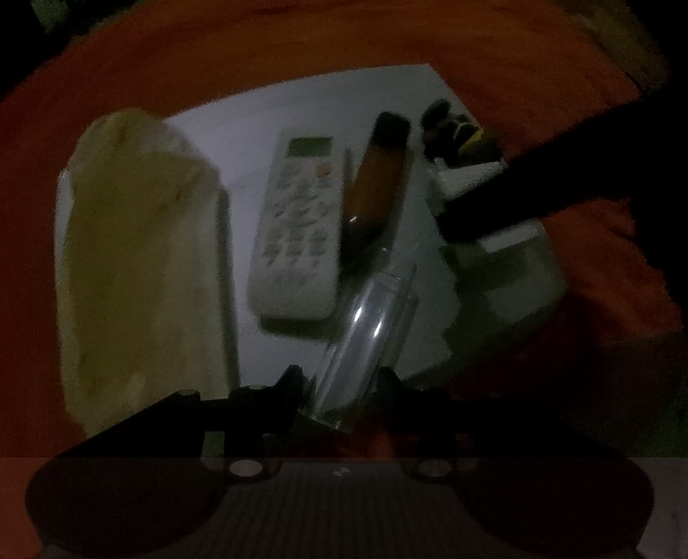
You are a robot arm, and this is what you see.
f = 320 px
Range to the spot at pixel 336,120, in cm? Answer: 19.9
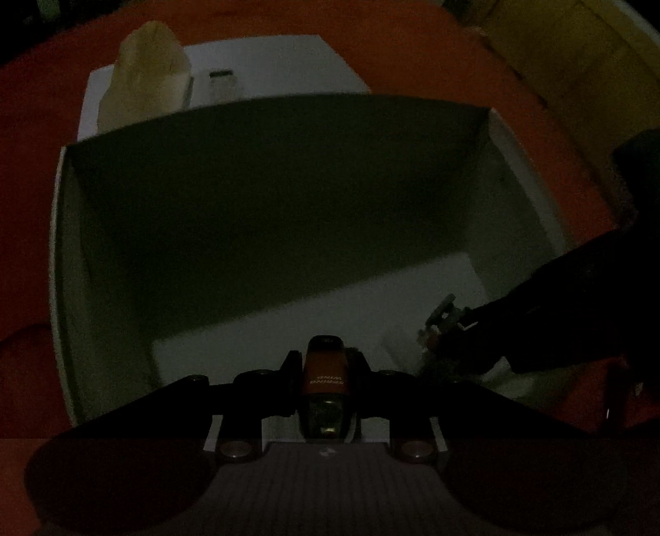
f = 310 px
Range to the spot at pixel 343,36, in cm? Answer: 43.4
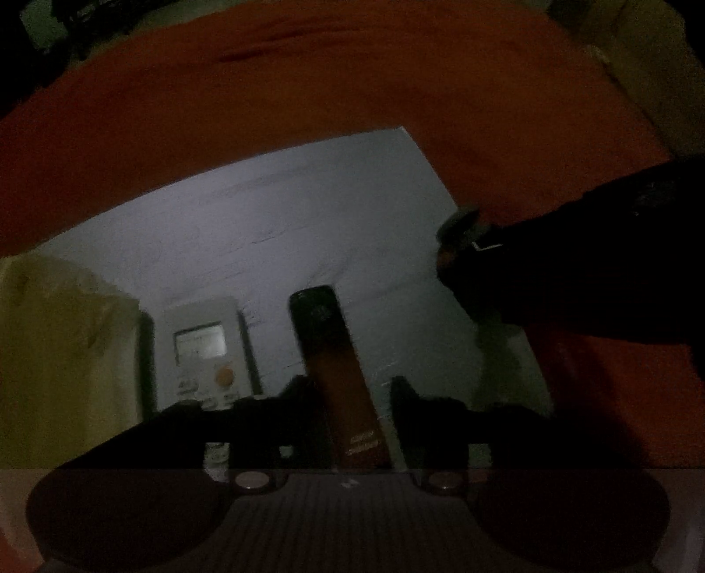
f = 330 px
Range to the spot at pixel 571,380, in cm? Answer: 20.7
